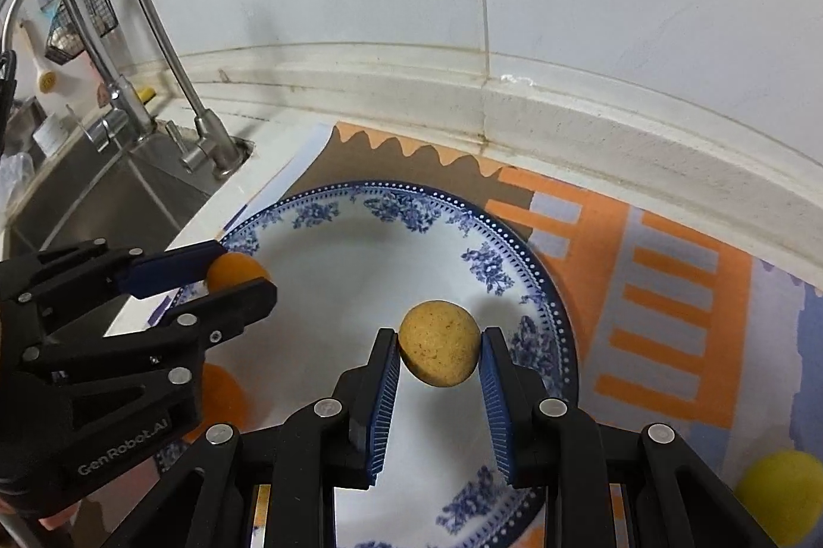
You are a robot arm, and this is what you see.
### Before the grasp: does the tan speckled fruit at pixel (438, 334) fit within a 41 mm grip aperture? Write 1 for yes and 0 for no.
1

